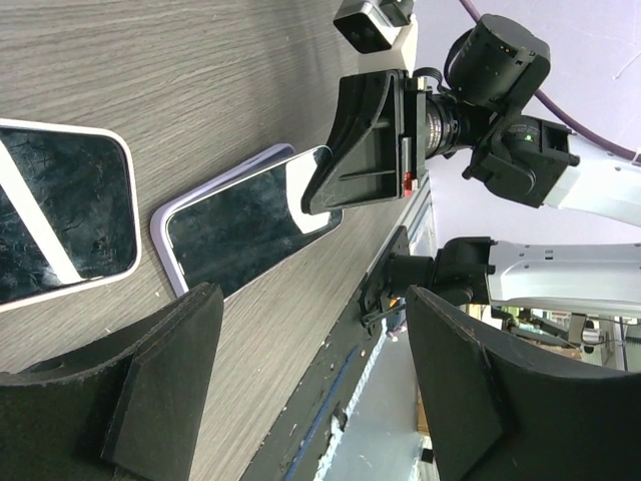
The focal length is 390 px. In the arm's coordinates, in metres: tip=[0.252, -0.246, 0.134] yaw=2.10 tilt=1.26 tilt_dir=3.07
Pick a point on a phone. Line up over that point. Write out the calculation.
Phone: pixel (70, 224)
Spot straight below the gripper: (127, 280)
Offset right in the image ≈ -0.030 m
Offset up in the image ≈ 0.027 m
Image right, in the arm's axes = (cos(yaw), sin(yaw)) = (cos(2.10), sin(2.10)) = (-0.505, 0.863)
Image up, in the arm's axes = (-sin(yaw), cos(yaw)) = (-0.863, -0.505)
Move = offset right * image right + offset up * image up = -0.030 * (-0.505, 0.863) + 0.027 * (-0.863, -0.505) = (-0.008, -0.040) m
Target = tip + move = (0.252, -0.246) + (-0.008, -0.040) = (0.244, -0.286) m
Distance to move = sqrt((-0.008)^2 + (-0.040)^2) = 0.041 m
Already lined up (within 0.02 m)? 0.041 >= 0.02, so no
